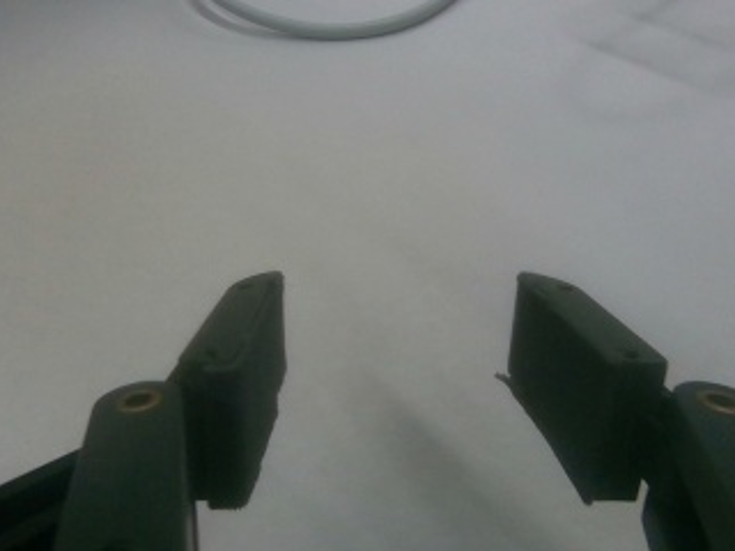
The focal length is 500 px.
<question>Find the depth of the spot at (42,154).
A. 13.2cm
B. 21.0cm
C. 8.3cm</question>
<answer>B. 21.0cm</answer>
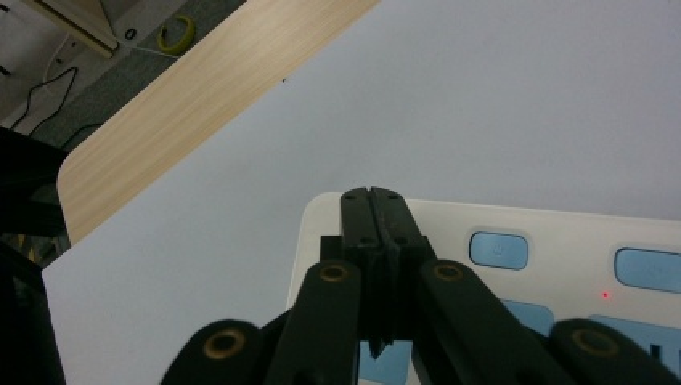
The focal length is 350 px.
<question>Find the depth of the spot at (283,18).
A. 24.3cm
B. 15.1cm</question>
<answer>A. 24.3cm</answer>
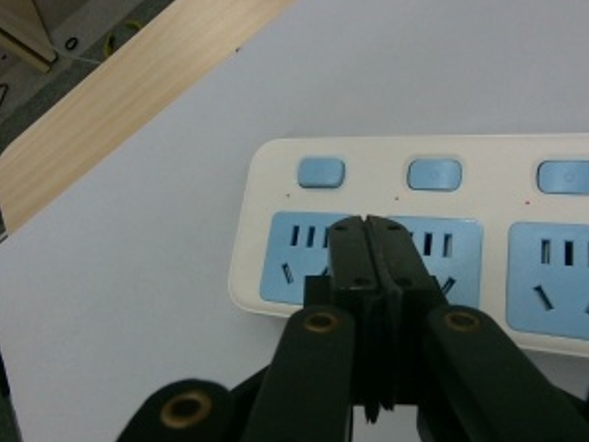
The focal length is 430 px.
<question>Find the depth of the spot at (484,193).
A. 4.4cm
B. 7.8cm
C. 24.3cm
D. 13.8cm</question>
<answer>D. 13.8cm</answer>
